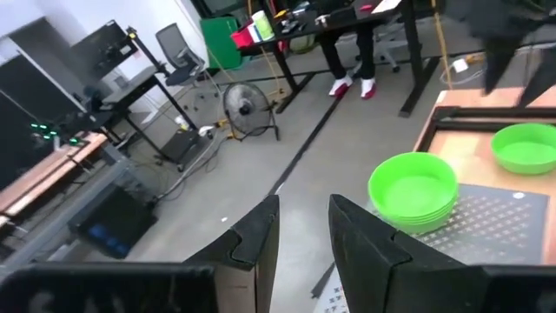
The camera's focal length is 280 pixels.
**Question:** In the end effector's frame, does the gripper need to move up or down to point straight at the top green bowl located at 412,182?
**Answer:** down

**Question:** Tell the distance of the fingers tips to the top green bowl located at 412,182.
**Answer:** 40.6 centimeters

